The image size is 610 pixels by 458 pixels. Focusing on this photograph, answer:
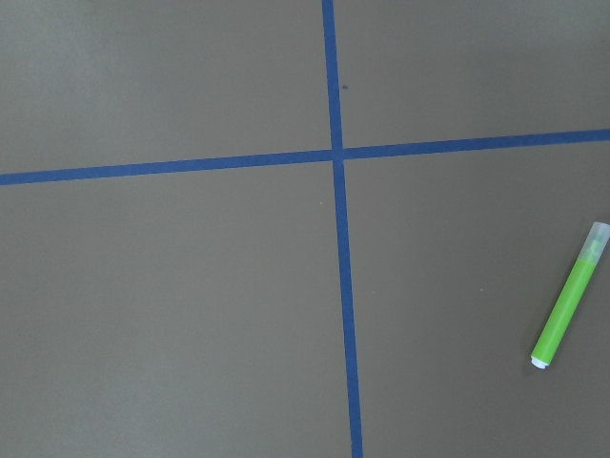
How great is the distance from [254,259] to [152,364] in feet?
0.449

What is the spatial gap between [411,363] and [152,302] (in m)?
0.242

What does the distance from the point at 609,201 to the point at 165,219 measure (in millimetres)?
399

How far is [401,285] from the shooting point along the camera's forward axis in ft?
1.309

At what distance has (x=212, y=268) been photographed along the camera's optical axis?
0.406m

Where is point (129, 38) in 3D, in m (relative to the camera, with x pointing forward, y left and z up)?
(0.406, 0.162, 0.177)

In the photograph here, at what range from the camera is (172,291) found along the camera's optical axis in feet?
1.338

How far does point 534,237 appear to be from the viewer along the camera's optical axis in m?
0.394

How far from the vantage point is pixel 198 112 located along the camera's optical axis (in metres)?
0.404

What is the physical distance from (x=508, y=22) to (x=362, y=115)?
15.2 centimetres

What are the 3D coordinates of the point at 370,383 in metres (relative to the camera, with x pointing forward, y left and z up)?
(0.402, -0.059, -0.138)

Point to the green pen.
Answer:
[569,309]

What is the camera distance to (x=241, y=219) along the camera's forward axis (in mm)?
404

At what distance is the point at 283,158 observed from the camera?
402 mm

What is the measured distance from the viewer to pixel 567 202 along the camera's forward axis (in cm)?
39.2
